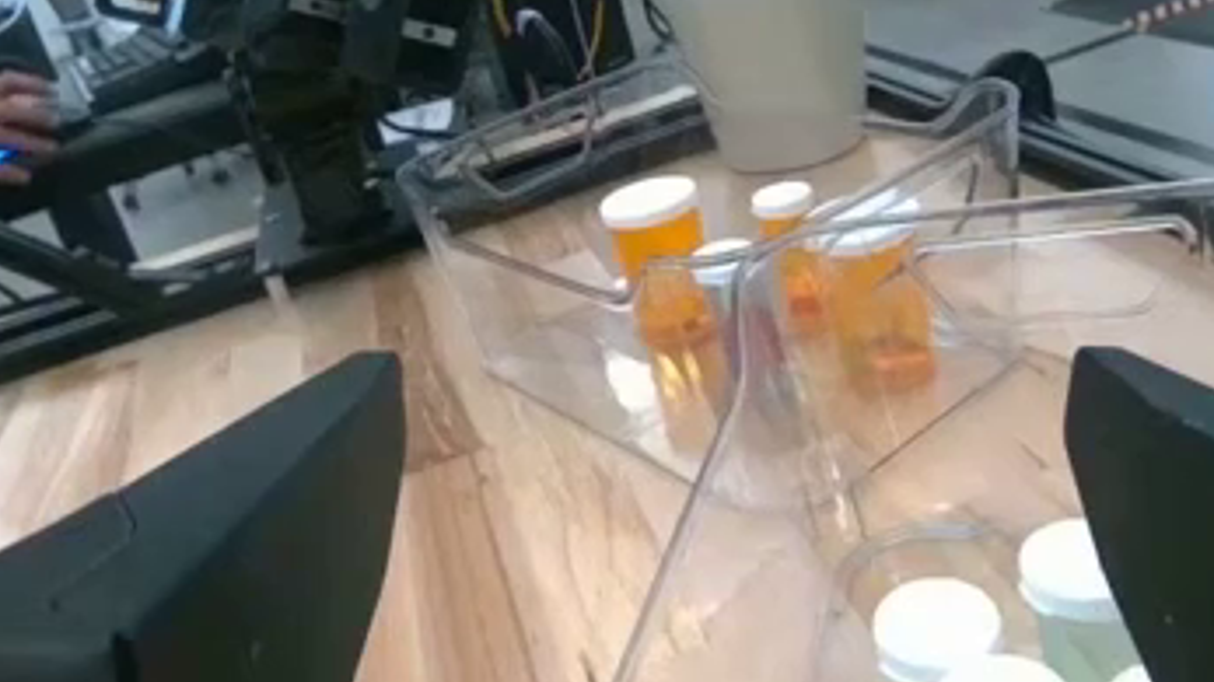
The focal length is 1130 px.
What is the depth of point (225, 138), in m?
1.185
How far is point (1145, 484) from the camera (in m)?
0.090
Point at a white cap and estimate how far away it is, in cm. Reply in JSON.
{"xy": [935, 624], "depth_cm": 25.0}
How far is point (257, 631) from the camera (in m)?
0.080
